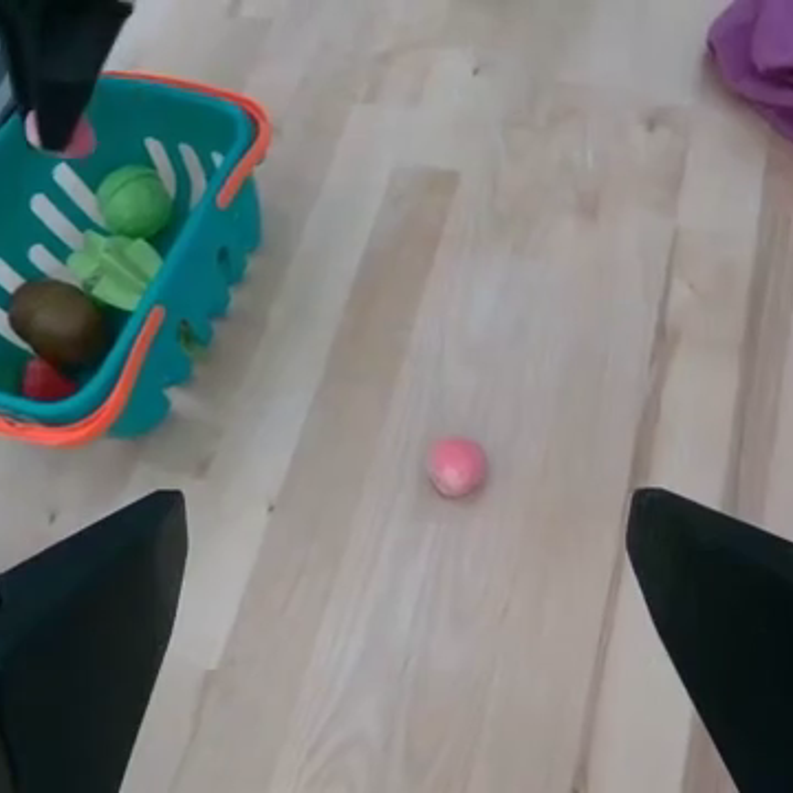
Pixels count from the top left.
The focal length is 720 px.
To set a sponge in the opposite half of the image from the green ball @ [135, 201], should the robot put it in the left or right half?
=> right
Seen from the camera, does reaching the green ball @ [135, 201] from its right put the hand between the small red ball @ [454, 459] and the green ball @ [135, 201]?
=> yes
